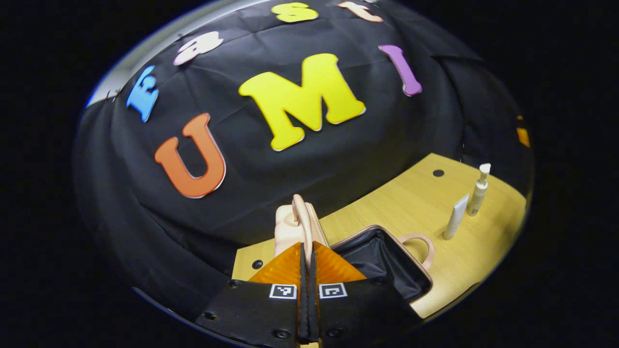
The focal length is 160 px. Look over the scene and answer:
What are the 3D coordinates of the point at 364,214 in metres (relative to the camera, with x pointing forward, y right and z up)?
(0.509, 0.201, -0.160)

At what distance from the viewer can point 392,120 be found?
472mm

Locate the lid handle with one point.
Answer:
(302, 220)

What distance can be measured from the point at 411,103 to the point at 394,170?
339mm

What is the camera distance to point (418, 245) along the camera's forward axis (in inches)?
11.60

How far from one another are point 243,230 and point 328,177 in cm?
40.5

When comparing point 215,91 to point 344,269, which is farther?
point 215,91

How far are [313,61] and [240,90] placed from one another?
24.8 cm

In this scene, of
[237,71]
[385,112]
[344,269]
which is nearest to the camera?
[344,269]

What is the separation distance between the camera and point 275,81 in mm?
367

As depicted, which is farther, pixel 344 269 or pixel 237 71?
pixel 237 71

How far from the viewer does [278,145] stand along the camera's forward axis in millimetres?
433

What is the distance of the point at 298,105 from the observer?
0.404 m

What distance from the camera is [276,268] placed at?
3.34 inches

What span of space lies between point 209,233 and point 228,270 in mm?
293

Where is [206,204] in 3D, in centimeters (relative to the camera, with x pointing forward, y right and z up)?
(46.3, -37.3, -11.8)

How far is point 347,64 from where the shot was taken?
366 mm

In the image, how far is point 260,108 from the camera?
1.279 feet
